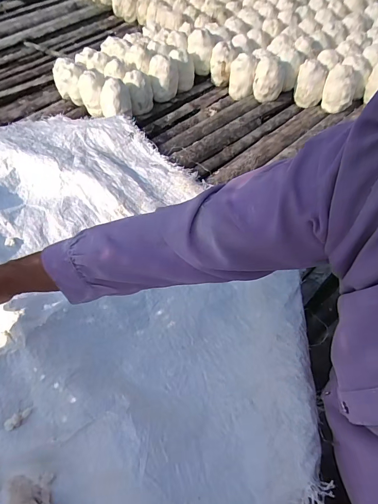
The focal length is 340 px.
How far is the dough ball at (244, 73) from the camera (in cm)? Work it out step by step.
Edge pixels: (246, 53), (237, 100)
Physical size ≈ 13.5 cm
Size in pixels = √((246 - 237)² + (100 - 53)²) = 48 px
Distance from the camera = focal length × physical size / size in pixels = 340 × 13.5 / 48 = 95.6 cm
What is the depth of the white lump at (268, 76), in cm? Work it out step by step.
Edge pixels: (272, 55), (262, 103)
Physical size ≈ 13.4 cm
Size in pixels = √((272 - 262)² + (103 - 55)²) = 49 px
Distance from the camera = focal length × physical size / size in pixels = 340 × 13.4 / 49 = 93.0 cm
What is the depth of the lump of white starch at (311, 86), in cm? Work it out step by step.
Edge pixels: (315, 59), (303, 108)
Physical size ≈ 14.0 cm
Size in pixels = √((315 - 303)² + (108 - 59)²) = 50 px
Distance from the camera = focal length × physical size / size in pixels = 340 × 14.0 / 50 = 95.2 cm
